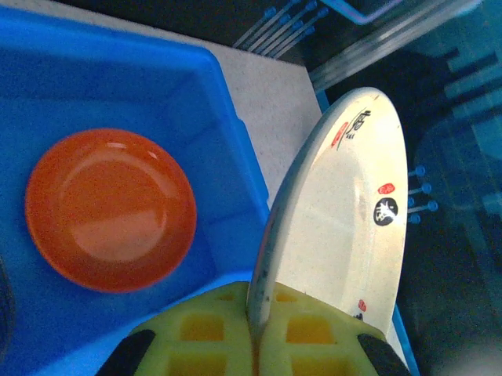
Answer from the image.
Before the grasp: does the orange plate at (110, 203) fit within a 300 millimeters grip aperture? -> Yes
distance camera the orange plate at (110, 203) -> It's roughly 282 millimeters from the lens.
How far into the scene is the blue plastic bin at (74, 77), counting from the camera? -> The camera is 255 millimeters from the blue plastic bin at (74, 77).
